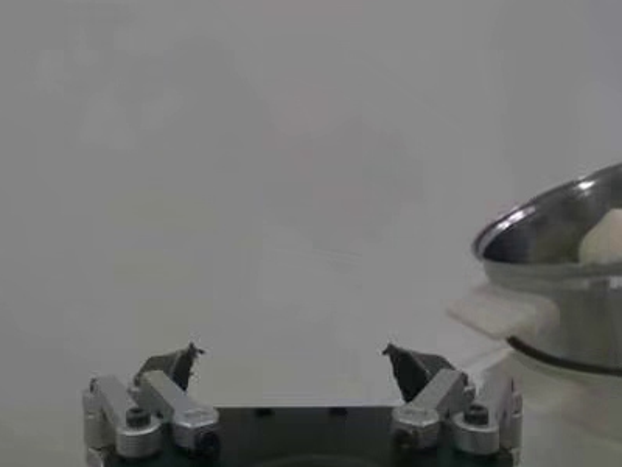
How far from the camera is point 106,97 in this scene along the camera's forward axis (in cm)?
62.1

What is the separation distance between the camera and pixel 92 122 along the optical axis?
62.1 centimetres

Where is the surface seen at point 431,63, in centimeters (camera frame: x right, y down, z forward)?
(15.6, -22.2, 68.7)

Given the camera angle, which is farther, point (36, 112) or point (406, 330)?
point (406, 330)

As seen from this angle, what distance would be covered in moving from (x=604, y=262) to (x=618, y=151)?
1.701ft

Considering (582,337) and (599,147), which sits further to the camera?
(599,147)

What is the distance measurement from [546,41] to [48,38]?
0.65 metres

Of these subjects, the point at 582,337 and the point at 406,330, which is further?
the point at 406,330

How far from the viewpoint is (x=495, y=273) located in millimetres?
396

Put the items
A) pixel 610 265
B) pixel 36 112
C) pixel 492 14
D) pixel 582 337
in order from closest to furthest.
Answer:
pixel 610 265 → pixel 582 337 → pixel 36 112 → pixel 492 14

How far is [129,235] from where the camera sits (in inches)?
25.29

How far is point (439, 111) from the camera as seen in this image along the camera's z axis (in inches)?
27.38

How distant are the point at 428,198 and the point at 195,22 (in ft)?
1.24

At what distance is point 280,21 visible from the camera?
2.127 ft

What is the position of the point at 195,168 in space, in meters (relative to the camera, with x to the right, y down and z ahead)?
(-0.149, -0.083, 0.648)

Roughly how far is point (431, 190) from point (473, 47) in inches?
7.66

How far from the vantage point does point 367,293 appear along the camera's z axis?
0.70m

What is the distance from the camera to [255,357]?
0.69m

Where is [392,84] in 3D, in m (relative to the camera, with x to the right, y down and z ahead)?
(0.105, -0.193, 0.681)

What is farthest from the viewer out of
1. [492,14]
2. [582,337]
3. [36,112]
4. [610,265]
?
[492,14]

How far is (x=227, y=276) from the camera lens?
0.67m

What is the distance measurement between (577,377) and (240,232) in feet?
1.39

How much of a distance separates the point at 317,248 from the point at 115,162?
28.4 cm
